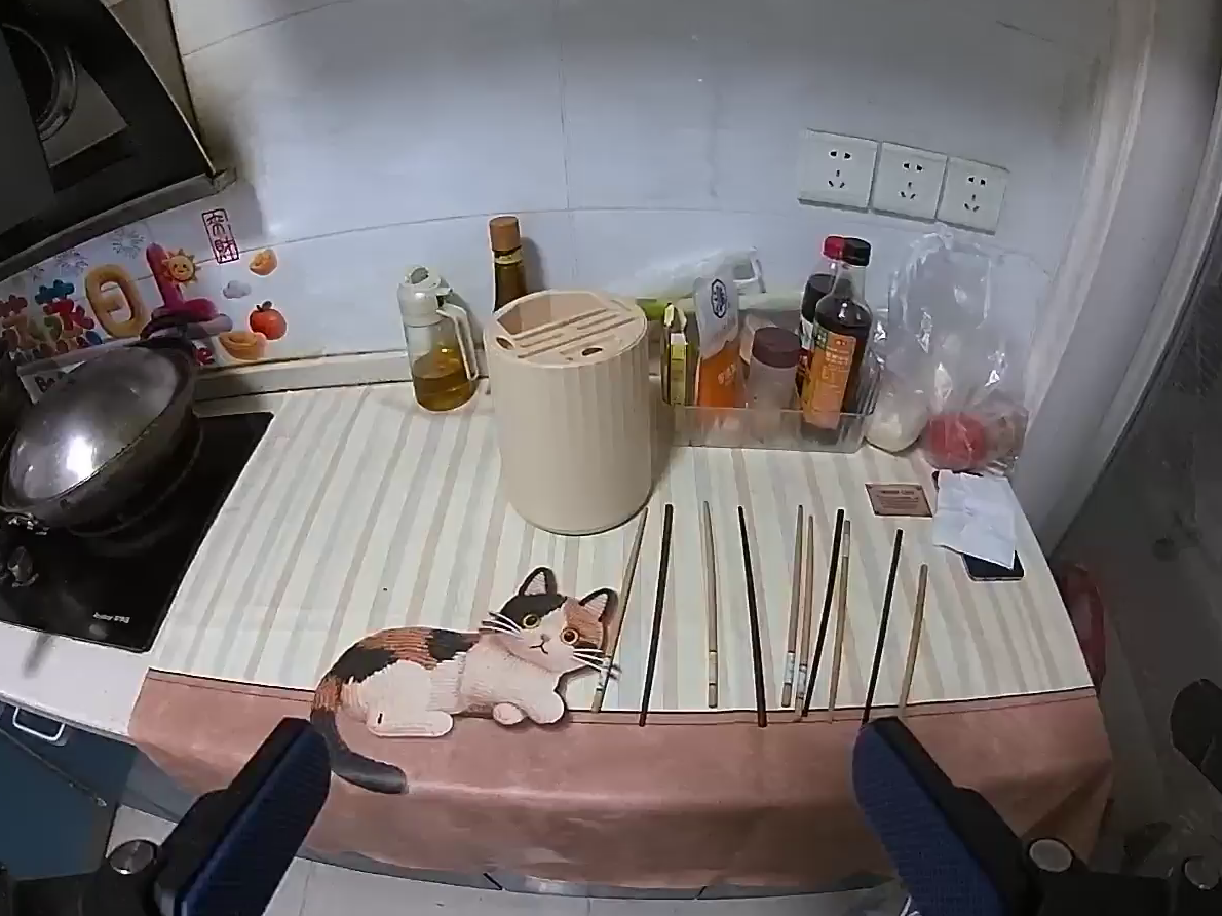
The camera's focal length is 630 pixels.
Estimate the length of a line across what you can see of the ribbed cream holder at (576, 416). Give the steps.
True span ~ 24.5 cm
Edges: (562, 289), (597, 533)
Apparent span = sqrt((597 - 562)**2 + (533 - 289)**2) = 246 px
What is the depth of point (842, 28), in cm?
45.9
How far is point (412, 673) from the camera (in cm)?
54.2
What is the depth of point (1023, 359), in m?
0.643
